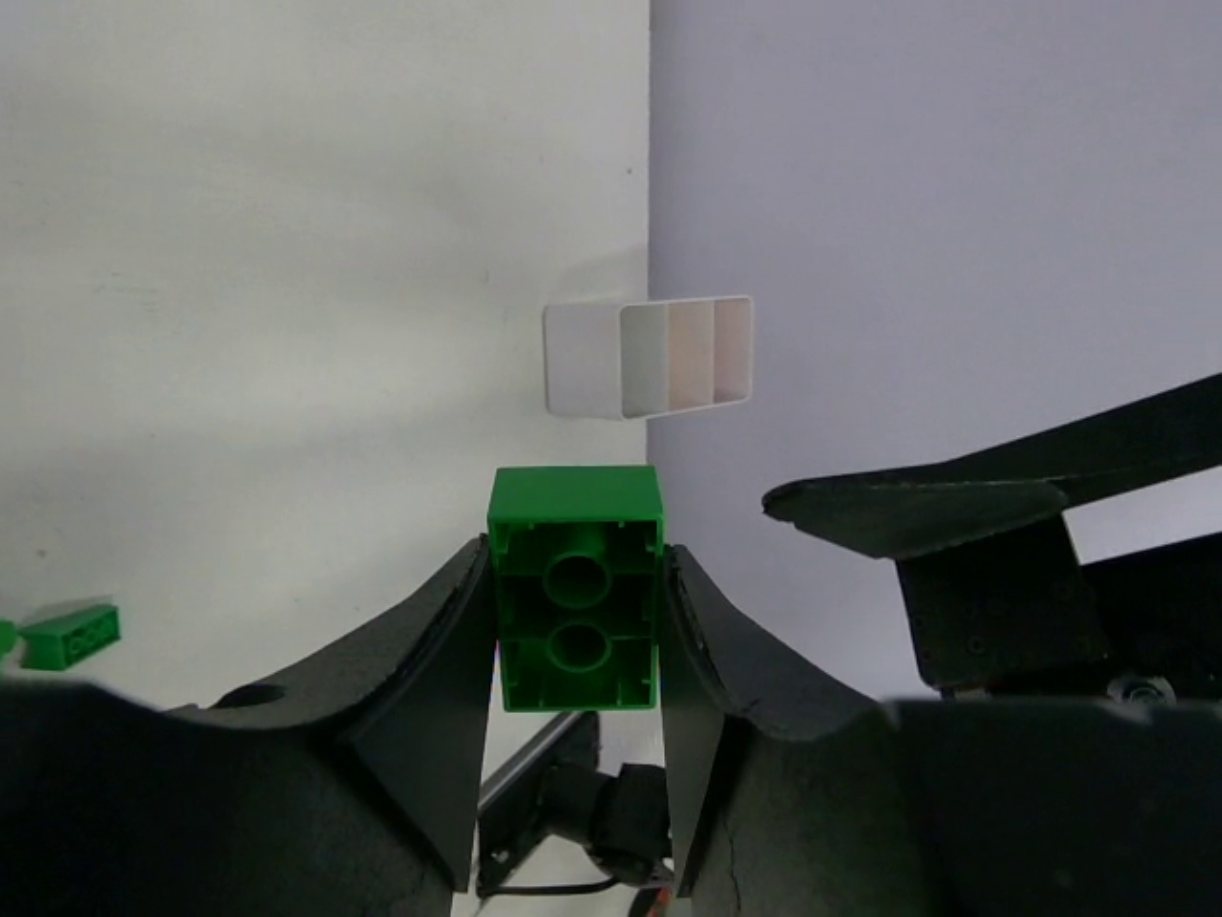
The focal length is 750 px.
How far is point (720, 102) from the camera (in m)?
0.755
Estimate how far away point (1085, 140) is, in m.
0.626
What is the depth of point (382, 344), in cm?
45.6
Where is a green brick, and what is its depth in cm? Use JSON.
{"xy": [575, 530], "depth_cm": 13.9}
